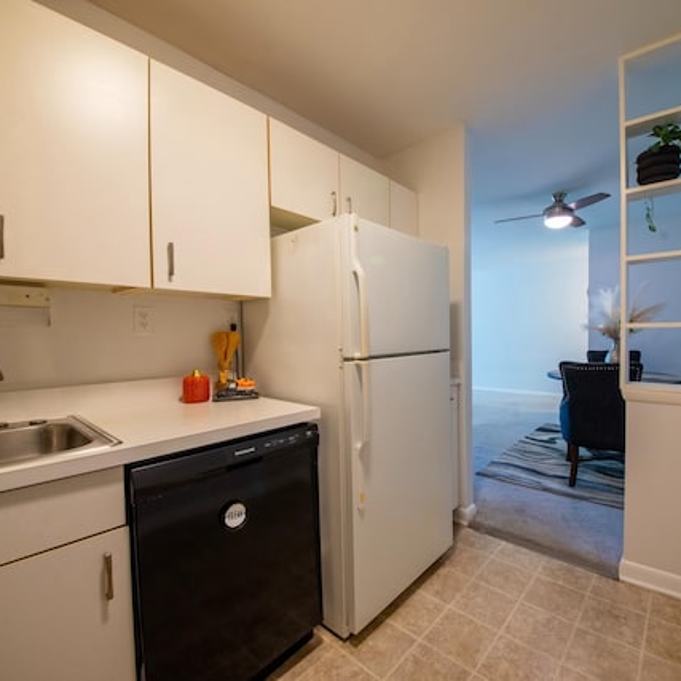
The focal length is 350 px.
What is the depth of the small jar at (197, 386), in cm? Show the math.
Opposite edges: (195, 369), (195, 403)
True span ~ 15.4 cm
Apparent span = 403 - 369 = 34 px
Depth = focal length * true span / apparent span = 350 * 15.4 / 34 = 158.5 cm
